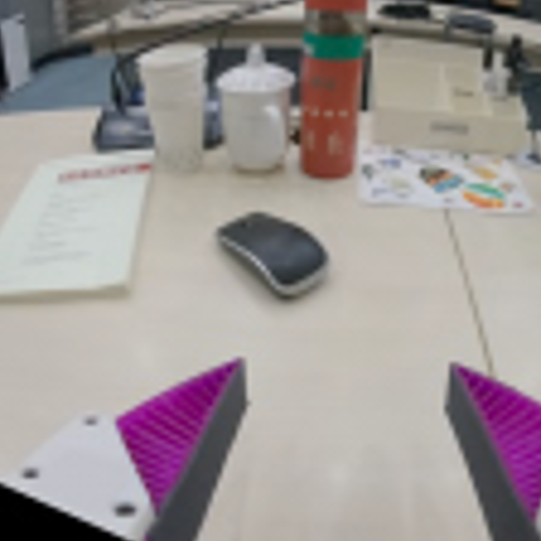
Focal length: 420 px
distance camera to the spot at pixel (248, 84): 16.1 inches
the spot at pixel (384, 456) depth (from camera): 9.3 inches
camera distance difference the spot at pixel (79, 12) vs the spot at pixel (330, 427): 161.7 inches
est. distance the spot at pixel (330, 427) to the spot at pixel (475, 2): 117.9 inches
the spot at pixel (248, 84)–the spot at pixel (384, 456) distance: 14.3 inches
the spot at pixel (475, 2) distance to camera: 85.7 inches
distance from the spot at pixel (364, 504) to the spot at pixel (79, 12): 235.8 inches
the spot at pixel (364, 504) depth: 8.4 inches
